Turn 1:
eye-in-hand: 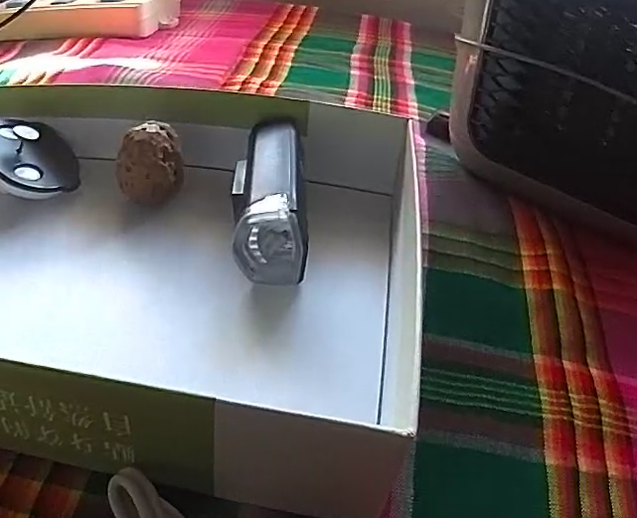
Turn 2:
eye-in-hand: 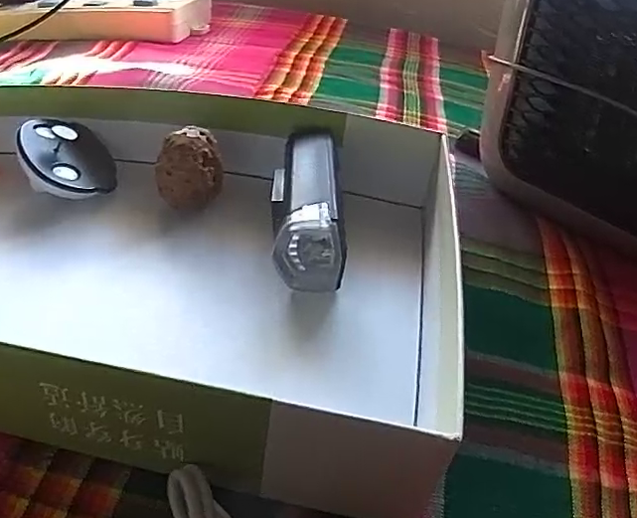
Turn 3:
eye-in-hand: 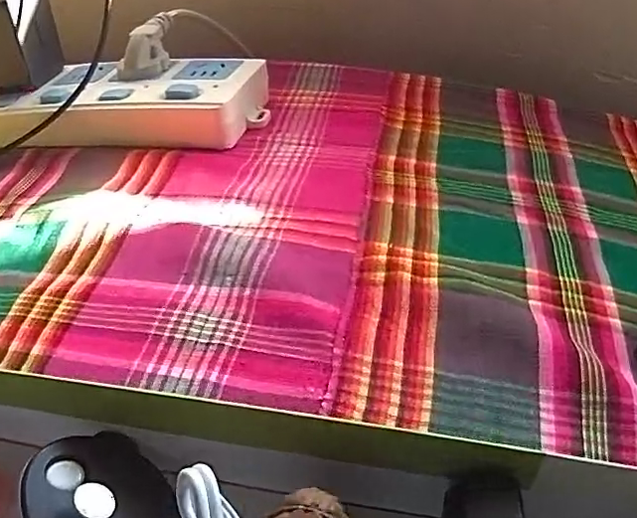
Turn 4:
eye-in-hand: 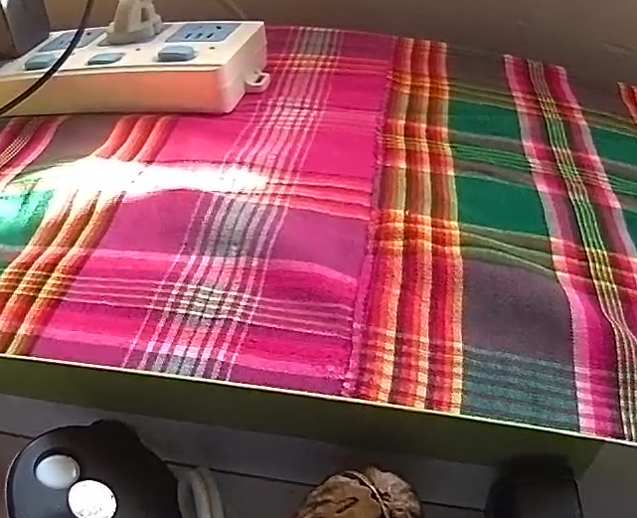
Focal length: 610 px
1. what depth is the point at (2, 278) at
That's 0.198m.
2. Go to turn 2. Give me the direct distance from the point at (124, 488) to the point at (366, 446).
They're about 0.058m apart.
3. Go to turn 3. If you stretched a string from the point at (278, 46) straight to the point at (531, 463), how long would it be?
Roughly 0.412m in a straight line.
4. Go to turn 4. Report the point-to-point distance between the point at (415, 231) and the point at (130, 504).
That's roughly 0.139m.
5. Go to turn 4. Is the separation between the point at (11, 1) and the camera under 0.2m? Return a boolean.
false
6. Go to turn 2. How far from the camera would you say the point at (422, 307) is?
Roughly 0.192m.
